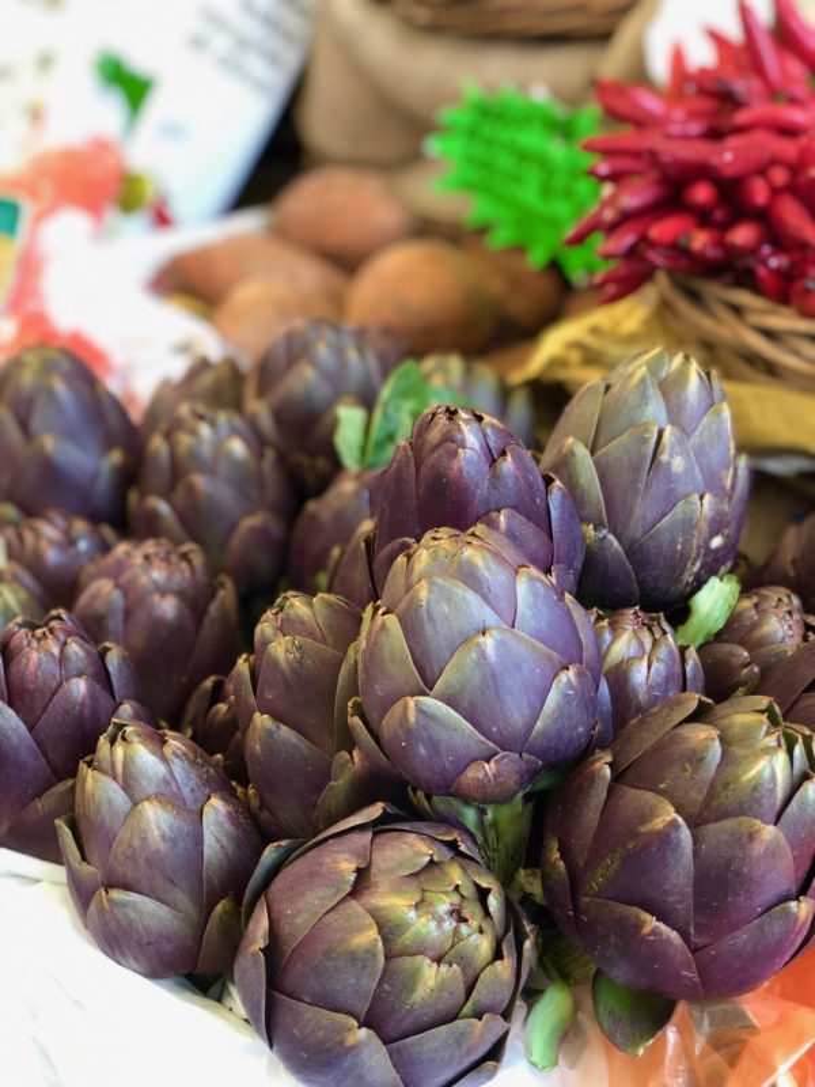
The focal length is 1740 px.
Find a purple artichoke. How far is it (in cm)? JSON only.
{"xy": [477, 670], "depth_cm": 53.1}
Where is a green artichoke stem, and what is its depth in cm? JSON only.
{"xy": [505, 836], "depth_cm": 56.0}
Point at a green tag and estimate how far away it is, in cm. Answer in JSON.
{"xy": [523, 173], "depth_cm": 100.0}
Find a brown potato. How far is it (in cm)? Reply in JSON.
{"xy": [247, 265], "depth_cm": 116.5}
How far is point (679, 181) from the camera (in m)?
0.826
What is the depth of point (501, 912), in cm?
53.5
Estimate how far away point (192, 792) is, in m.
0.568
